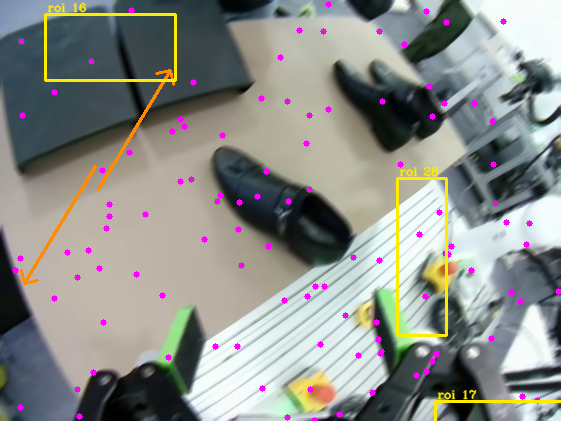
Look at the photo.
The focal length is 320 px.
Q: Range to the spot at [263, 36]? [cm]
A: 71
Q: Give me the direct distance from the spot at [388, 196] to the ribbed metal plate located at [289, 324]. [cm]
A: 36
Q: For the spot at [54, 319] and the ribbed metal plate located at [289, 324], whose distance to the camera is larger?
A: ribbed metal plate located at [289, 324]
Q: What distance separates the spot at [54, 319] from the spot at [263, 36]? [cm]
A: 75
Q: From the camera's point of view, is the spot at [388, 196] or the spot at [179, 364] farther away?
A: spot at [388, 196]
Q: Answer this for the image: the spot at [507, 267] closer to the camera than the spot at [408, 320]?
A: no
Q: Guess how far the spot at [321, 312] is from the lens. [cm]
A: 69
